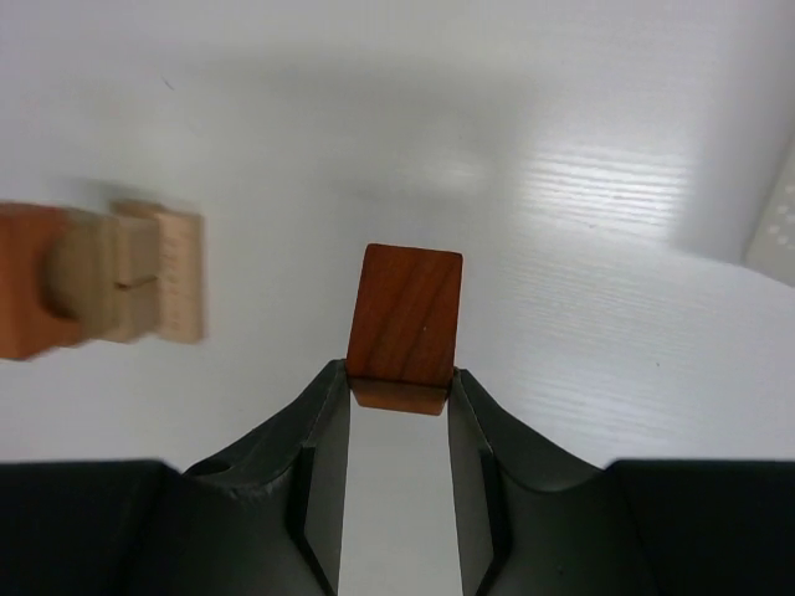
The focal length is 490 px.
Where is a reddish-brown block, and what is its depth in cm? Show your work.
Position in the image: (401, 347)
Edges: (395, 408), (412, 248)
Span in pixels = sqrt((412 - 395)**2 + (408 - 248)**2) = 161 px
Physical span ~ 4.8 cm
Depth = focal length * physical span / span in pixels = 490 * 4.8 / 161 = 14.6 cm
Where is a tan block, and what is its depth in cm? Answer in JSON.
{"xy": [139, 311], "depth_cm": 26.3}
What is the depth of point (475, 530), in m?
0.09
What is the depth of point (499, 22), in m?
0.23
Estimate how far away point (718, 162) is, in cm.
22.8
